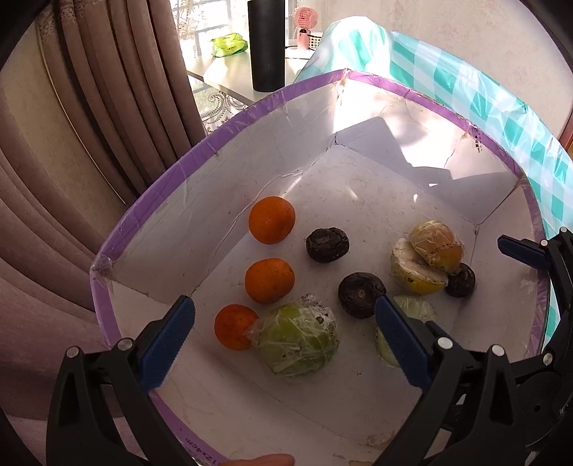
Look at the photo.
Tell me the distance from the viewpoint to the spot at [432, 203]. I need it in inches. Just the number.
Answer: 9
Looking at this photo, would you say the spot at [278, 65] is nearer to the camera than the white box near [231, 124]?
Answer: Nope
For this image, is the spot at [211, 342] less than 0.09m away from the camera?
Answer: Nope
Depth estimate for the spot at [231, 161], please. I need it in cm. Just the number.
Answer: 16
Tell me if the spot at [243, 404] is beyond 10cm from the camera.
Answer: Yep
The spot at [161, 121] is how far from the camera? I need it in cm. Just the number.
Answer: 51
